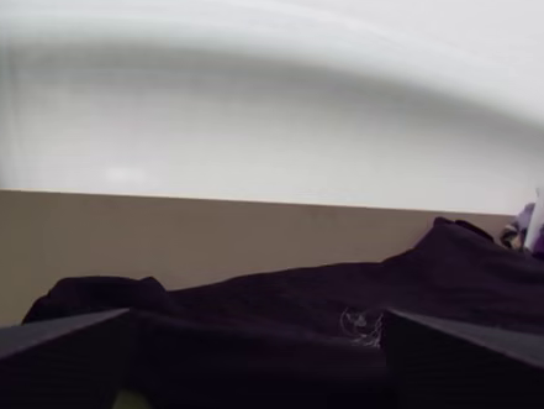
### Does the spot at (x=344, y=92) appear deeper in the image than the spot at (x=295, y=38)? Write 1 for yes and 0 for no.
1

### Does the spot at (x=452, y=99) appear deeper in the image than the spot at (x=397, y=283)? Write 1 for yes and 0 for no.
1

### Does the spot at (x=291, y=287) appear deeper in the image than the spot at (x=371, y=226)? Write 1 for yes and 0 for no.
0

### does the camera sit more than 27 centimetres from the spot at (x=431, y=5)
Write 1 for yes and 0 for no.
1

### What is the true 3D distance from the spot at (x=291, y=287) to the spot at (x=431, y=5)? Answer in centimetres. Tell me briefly.
About 36 centimetres apart.

### Quick check: how far is the spot at (x=371, y=226) from the spot at (x=344, y=92)? Answer in centimetres. Tell me briefly.
About 18 centimetres, straight-line.

